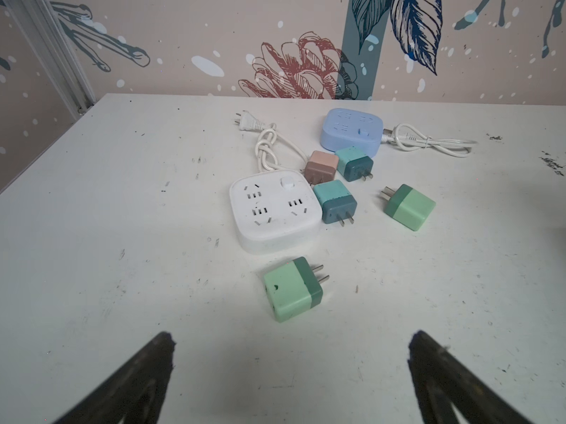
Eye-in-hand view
To line up with the gripper, the teal plug at [337, 200] must be moved to the left in this image.
Direction to move the gripper sideways, toward the power strip at [273, 200]: left.
